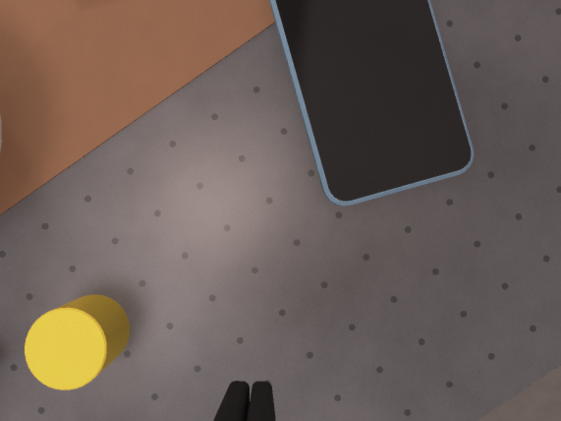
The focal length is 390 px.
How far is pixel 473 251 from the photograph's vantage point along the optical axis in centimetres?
18.5

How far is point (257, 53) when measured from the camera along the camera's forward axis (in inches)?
7.25

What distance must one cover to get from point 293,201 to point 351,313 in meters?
0.06

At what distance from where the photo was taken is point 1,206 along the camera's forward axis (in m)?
0.18

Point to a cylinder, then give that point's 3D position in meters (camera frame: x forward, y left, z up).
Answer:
(77, 341), at (0.157, 0.081, -0.052)

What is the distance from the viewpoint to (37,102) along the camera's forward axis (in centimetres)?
18.2

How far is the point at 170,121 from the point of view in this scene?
0.602 feet

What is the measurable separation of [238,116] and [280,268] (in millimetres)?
74

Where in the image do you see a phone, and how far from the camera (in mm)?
[368,78], 176 mm

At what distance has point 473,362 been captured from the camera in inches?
7.28

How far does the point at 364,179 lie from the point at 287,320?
0.07 metres

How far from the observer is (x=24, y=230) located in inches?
7.20

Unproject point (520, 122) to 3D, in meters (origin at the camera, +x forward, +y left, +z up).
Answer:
(0.185, -0.113, 0.041)

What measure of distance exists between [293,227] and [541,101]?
5.18 inches

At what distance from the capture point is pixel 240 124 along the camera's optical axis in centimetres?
18.4

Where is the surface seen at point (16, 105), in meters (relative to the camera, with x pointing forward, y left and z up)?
(0.182, 0.123, 0.049)
